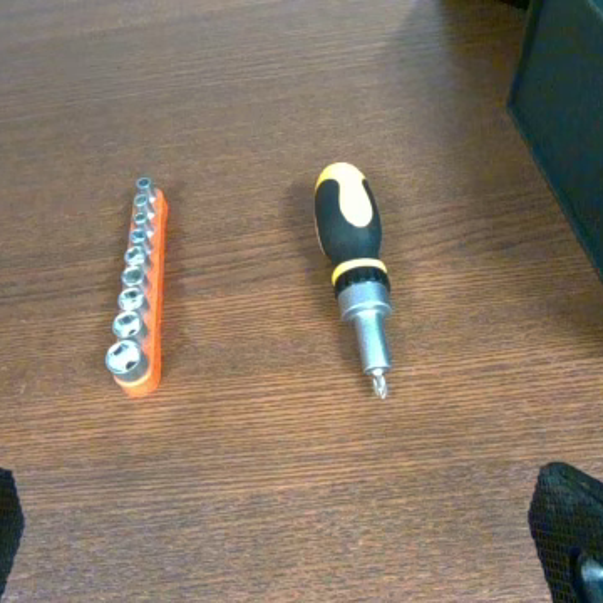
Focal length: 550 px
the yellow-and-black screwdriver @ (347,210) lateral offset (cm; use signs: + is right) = 3.2
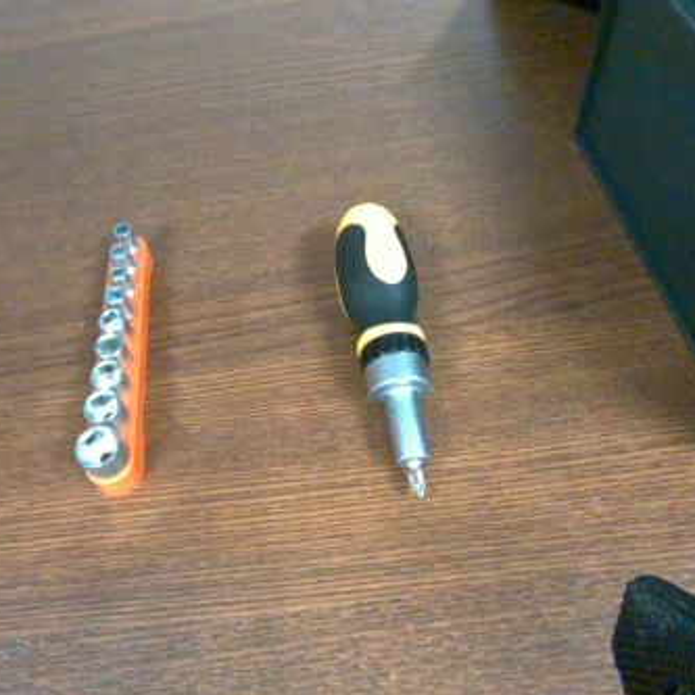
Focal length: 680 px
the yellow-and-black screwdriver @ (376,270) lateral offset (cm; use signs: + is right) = 2.8
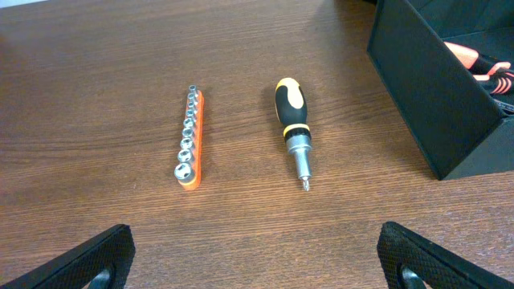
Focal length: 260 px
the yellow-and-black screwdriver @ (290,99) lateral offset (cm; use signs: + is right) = 3.2
